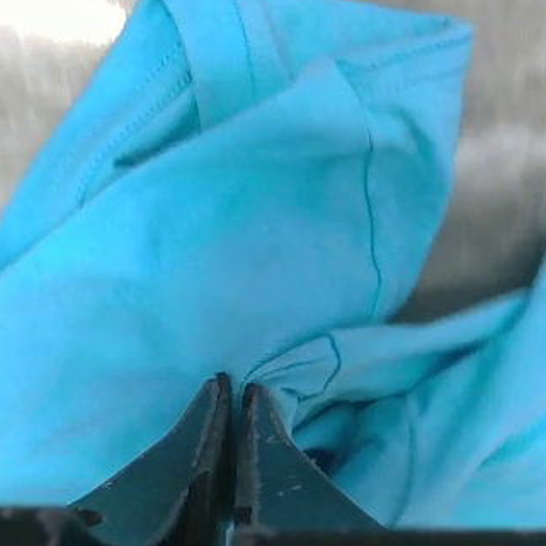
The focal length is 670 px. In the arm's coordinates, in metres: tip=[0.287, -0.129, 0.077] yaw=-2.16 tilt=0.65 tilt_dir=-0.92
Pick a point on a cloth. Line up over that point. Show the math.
Cloth: at (232, 204)
Going straight down, the gripper lands at: (209, 338)
Error right in the picture ~ 0.007 m
Error up in the picture ~ 0.037 m
Picture right, in the arm's axes = (cos(yaw), sin(yaw)) = (cos(-2.16), sin(-2.16)) = (-0.556, -0.831)
Picture up, in the arm's axes = (-sin(yaw), cos(yaw)) = (0.831, -0.556)
Move = error right * picture right + error up * picture up = 0.007 * (-0.556, -0.831) + 0.037 * (0.831, -0.556) = (0.027, -0.026) m
New position = tip + move = (0.287, -0.129) + (0.027, -0.026) = (0.314, -0.155) m
Distance to move = sqrt(0.027**2 + (-0.026)**2) = 0.037 m
Lined up before the move (within 0.02 m)? 0.037 >= 0.02, so no
